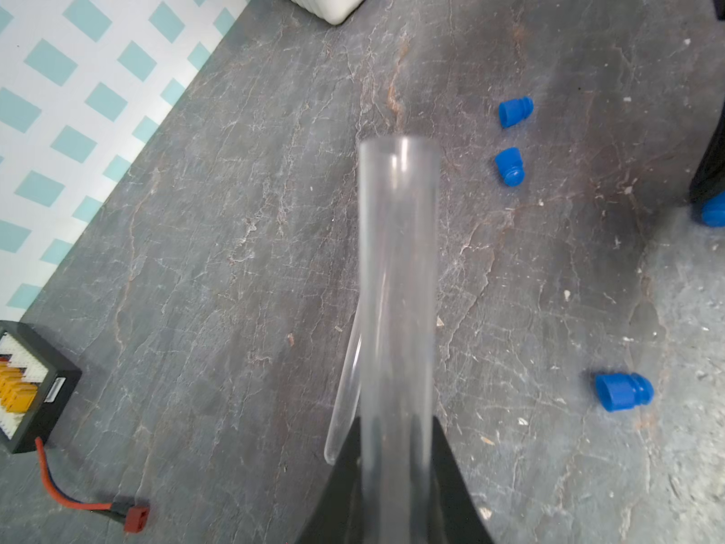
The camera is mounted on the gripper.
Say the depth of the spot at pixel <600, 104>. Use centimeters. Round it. 19 centimeters
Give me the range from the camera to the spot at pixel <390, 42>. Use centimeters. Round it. 29 centimeters
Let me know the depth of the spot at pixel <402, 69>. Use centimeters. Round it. 27 centimeters
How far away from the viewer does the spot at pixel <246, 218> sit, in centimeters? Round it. 29 centimeters
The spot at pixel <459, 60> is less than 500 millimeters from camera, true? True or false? true
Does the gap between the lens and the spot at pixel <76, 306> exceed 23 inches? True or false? false
